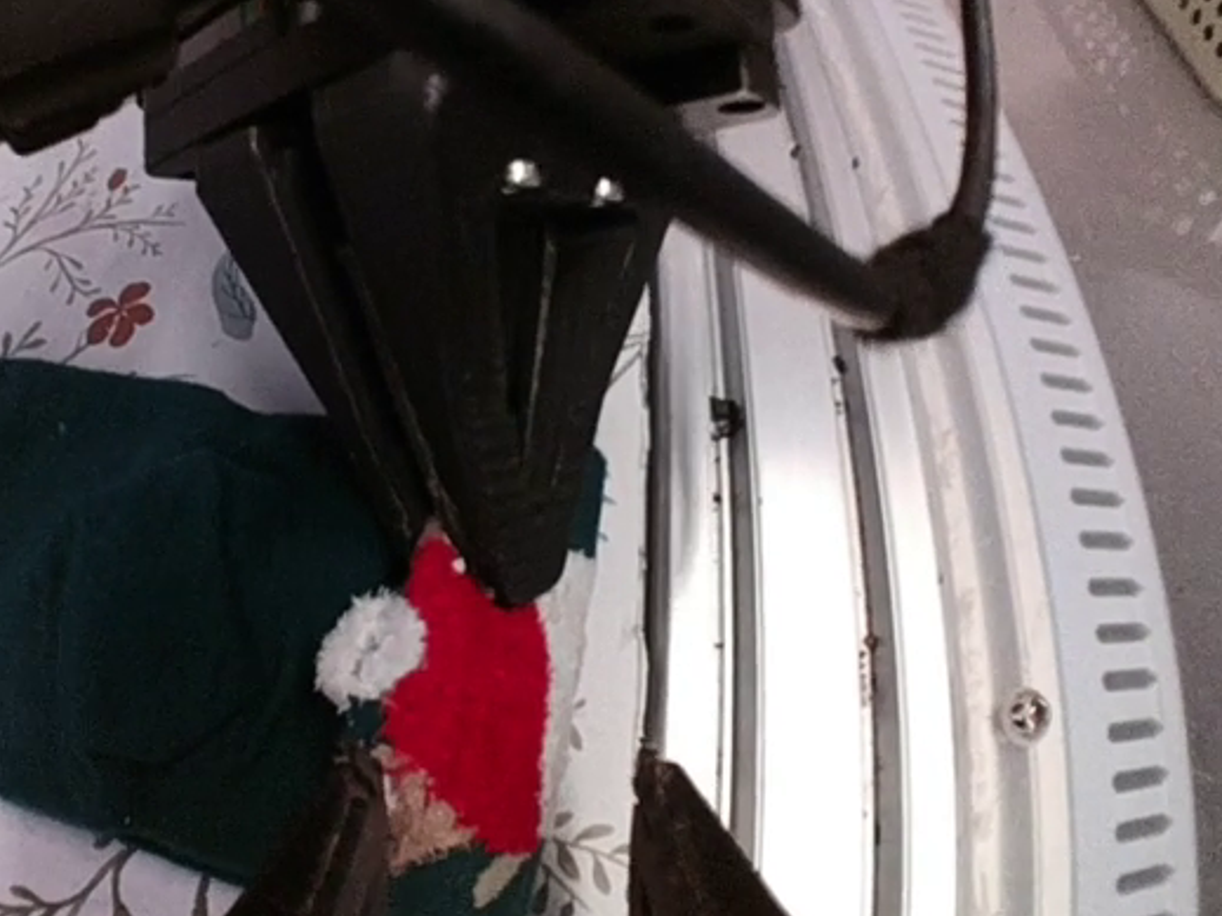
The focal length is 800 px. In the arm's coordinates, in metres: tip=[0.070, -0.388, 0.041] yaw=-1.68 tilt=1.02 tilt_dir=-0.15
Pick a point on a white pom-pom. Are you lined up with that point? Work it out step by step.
White pom-pom: pixel (375, 646)
Where the gripper would land, going straight down: (506, 798)
Offset right in the picture ~ -0.019 m
Offset up in the picture ~ 0.021 m
Picture right, in the arm's axes = (cos(yaw), sin(yaw)) = (cos(-1.68), sin(-1.68)) = (-0.109, -0.994)
Picture up, in the arm's axes = (-sin(yaw), cos(yaw)) = (0.994, -0.109)
Move = offset right * picture right + offset up * picture up = -0.019 * (-0.109, -0.994) + 0.021 * (0.994, -0.109) = (0.023, 0.017) m
Goal = tip + move = (0.070, -0.388) + (0.023, 0.017) = (0.093, -0.371) m
Distance to move = sqrt(0.023**2 + 0.017**2) = 0.029 m
Lined up (within 0.02 m)? 0.029 >= 0.02, so no
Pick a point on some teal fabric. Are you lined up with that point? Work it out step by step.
Teal fabric: pixel (76, 582)
Where the gripper would land, going straight down: (506, 798)
Offset right in the picture ~ -0.075 m
Offset up in the picture ~ 0.032 m
Picture right, in the arm's axes = (cos(yaw), sin(yaw)) = (cos(-1.68), sin(-1.68)) = (-0.109, -0.994)
Picture up, in the arm's axes = (-sin(yaw), cos(yaw)) = (0.994, -0.109)
Move = offset right * picture right + offset up * picture up = -0.075 * (-0.109, -0.994) + 0.032 * (0.994, -0.109) = (0.040, 0.071) m
Goal = tip + move = (0.070, -0.388) + (0.040, 0.071) = (0.110, -0.317) m
Distance to move = sqrt(0.040**2 + 0.071**2) = 0.081 m
Lined up (within 0.02 m)? 0.081 >= 0.02, so no
